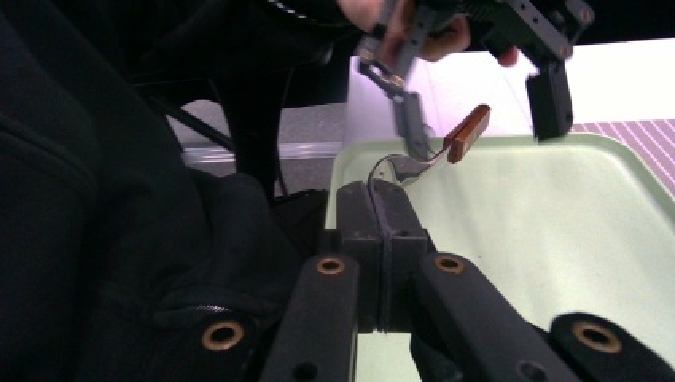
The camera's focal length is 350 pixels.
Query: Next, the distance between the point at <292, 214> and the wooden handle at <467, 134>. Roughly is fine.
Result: I get 251 mm.
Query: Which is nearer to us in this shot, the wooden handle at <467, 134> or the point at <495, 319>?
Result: the point at <495, 319>
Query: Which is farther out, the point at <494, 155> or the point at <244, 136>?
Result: The point at <244, 136>, I'd say.
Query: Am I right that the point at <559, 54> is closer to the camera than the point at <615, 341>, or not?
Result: no
